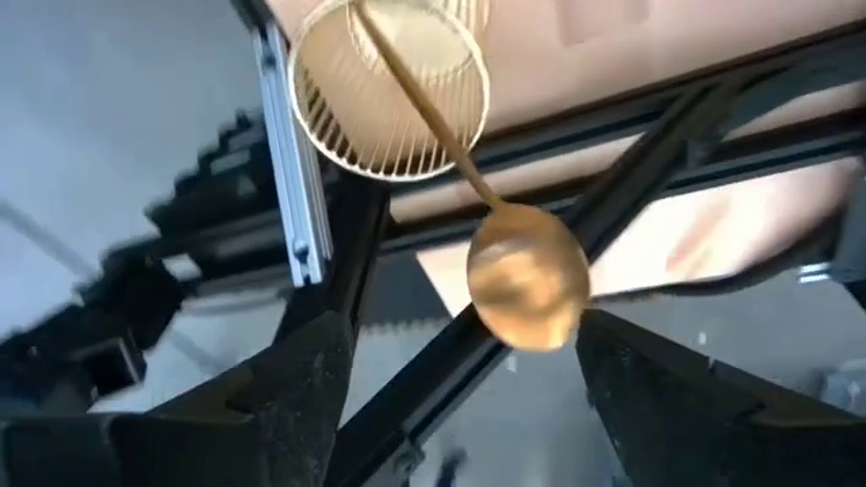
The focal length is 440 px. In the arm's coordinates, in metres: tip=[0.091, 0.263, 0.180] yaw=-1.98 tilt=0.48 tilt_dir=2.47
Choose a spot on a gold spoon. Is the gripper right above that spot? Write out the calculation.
Gold spoon: pixel (528, 268)
Spot straight below the gripper: (497, 25)
Error right in the image: about 0.018 m
Error up in the image: about -0.015 m
Image right, in the arm's axes = (cos(yaw), sin(yaw)) = (cos(-1.98), sin(-1.98)) = (-0.398, -0.917)
Image up, in the arm's axes = (-sin(yaw), cos(yaw)) = (0.917, -0.398)
Move = error right * image right + error up * image up = 0.018 * (-0.398, -0.917) + (-0.015) * (0.917, -0.398) = (-0.021, -0.011) m
Target = tip + move = (0.091, 0.263) + (-0.021, -0.011) = (0.070, 0.252) m
Length of the move = sqrt((-0.021)^2 + (-0.011)^2) = 0.024 m
Lined up (within 0.02 m)? 0.024 >= 0.02, so no
